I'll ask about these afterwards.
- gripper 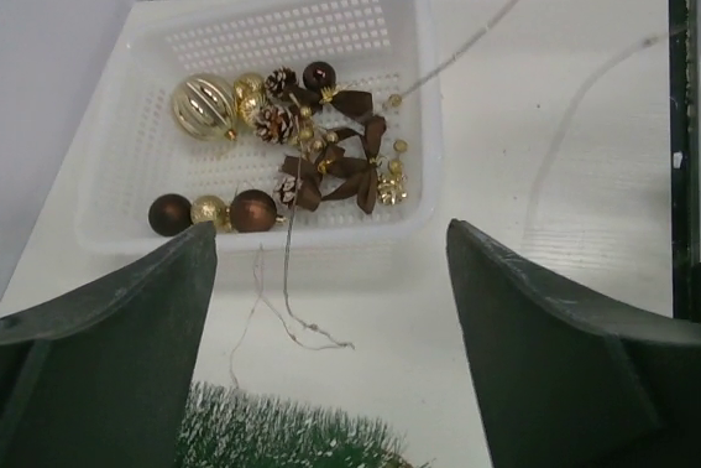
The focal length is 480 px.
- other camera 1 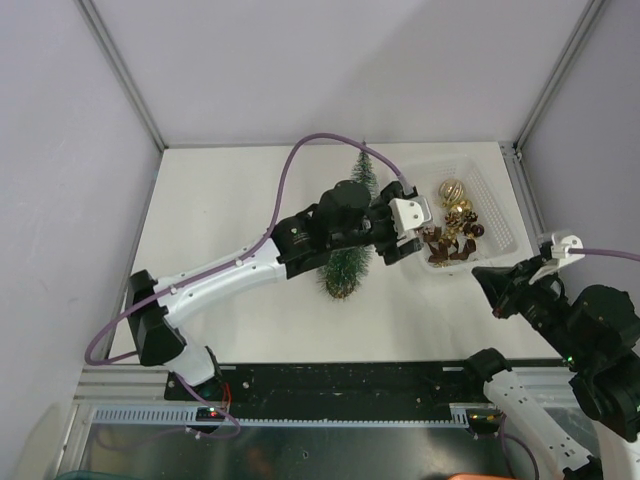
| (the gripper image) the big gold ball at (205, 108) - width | 6.7 cm |
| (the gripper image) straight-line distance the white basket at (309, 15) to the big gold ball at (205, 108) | 14.8 cm |
